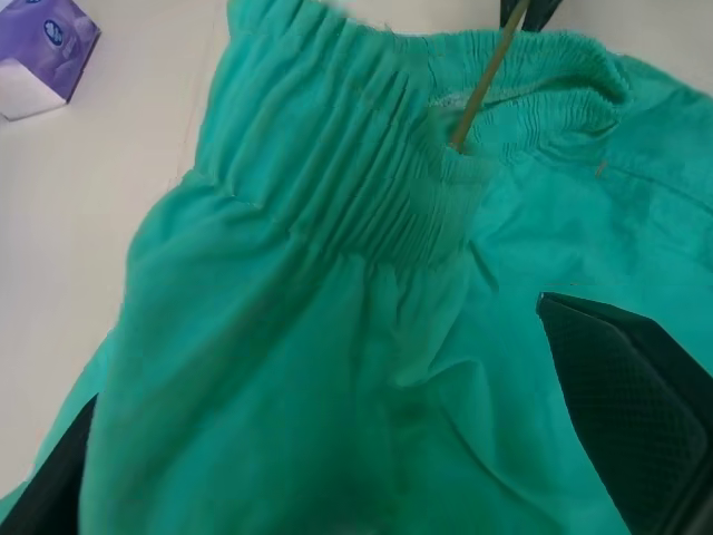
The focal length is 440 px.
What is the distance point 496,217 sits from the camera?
15.9 centimetres

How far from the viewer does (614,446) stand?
7.2cm

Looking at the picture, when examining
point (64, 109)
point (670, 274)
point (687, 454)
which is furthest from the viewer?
point (64, 109)

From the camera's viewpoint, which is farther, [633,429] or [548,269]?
[548,269]

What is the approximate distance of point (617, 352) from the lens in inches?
2.86

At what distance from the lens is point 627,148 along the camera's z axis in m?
0.160

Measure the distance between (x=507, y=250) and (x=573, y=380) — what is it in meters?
0.075

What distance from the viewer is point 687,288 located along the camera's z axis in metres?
0.141

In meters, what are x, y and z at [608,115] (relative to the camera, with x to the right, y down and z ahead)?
(0.092, -0.056, 0.158)

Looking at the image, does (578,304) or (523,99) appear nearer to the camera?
(578,304)

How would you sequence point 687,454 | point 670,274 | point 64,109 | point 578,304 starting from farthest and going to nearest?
point 64,109, point 670,274, point 578,304, point 687,454

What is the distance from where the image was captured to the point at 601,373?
0.077 metres

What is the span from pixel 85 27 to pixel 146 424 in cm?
57.0

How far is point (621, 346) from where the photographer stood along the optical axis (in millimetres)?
72

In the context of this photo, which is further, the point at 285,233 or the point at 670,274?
the point at 670,274

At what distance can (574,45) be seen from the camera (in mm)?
149

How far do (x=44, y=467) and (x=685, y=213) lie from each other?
0.186 meters

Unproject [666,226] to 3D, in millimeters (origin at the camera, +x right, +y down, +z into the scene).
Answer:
(107, -15, 149)

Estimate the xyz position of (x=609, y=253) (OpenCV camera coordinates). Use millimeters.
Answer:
(88, -5, 151)

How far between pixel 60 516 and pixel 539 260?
144mm

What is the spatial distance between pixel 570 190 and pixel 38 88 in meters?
0.515

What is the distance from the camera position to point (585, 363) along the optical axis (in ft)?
0.269

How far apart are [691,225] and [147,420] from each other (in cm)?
17.0
